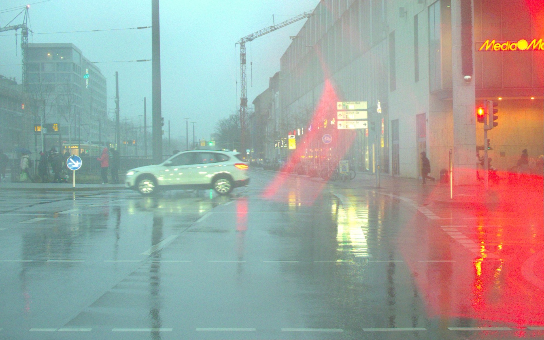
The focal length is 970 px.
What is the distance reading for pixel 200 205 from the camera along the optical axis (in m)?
33.9

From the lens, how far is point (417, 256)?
56047 millimetres

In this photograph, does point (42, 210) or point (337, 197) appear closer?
point (42, 210)

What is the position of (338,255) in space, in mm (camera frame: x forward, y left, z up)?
(56676, -3960, -5177)

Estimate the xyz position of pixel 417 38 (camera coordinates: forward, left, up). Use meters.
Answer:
(55.95, -8.48, 7.33)

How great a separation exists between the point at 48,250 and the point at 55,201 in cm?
198

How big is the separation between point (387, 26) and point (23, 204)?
2593 centimetres

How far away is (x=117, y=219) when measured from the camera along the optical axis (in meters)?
39.6

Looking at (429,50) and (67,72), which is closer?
(67,72)

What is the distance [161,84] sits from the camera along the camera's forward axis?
45.5 meters

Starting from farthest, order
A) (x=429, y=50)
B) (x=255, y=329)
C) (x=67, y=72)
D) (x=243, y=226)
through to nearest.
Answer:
(x=429, y=50) → (x=67, y=72) → (x=243, y=226) → (x=255, y=329)

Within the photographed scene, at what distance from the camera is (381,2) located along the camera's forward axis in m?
55.8

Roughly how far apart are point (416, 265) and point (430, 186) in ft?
15.3

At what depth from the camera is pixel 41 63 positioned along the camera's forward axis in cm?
4560

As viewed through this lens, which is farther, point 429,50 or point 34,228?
point 429,50

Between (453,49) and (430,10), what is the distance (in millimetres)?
4511

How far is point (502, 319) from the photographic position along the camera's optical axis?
8798 mm

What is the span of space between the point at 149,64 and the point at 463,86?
15.1 metres

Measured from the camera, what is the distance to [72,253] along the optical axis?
129 ft

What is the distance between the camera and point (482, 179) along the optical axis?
45.0m

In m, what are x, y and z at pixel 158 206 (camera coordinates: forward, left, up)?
(33.98, 3.90, -1.38)

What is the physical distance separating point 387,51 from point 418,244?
36.9ft

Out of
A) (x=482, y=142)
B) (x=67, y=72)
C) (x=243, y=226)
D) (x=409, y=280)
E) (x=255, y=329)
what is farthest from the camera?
(x=409, y=280)
